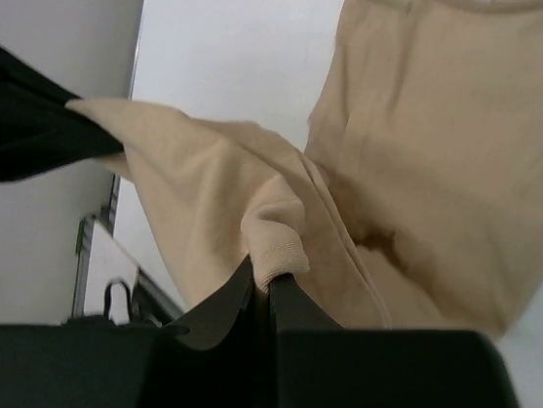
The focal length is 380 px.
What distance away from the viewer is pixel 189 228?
18.3 centimetres

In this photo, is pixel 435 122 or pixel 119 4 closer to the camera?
pixel 435 122

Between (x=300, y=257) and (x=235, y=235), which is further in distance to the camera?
(x=235, y=235)

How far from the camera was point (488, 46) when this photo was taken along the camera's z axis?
0.28m

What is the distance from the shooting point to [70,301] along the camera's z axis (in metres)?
0.90

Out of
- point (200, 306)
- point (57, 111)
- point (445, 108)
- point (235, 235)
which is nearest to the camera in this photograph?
point (200, 306)

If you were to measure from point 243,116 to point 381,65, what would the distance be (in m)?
0.18

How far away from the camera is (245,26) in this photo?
458mm

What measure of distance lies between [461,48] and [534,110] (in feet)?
0.24

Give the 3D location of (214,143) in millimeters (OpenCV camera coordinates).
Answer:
(-27, -29, 186)

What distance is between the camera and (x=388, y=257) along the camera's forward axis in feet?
1.10

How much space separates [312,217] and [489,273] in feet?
0.54

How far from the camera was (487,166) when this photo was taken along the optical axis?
0.917 feet

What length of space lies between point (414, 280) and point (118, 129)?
25.3 cm

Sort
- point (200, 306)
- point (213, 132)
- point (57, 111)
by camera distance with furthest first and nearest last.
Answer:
1. point (57, 111)
2. point (213, 132)
3. point (200, 306)

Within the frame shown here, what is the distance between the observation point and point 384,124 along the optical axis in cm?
33.7

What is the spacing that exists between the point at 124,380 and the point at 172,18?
2.045ft

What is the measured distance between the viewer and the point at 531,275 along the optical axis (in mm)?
261

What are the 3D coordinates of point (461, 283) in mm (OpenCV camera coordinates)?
(148, 62, 289)

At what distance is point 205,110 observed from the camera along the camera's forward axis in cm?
52.0

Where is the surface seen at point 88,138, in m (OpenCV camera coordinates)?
(-0.111, -0.040, 0.235)

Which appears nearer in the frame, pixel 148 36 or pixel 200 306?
pixel 200 306

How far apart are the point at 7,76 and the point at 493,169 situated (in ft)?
1.04
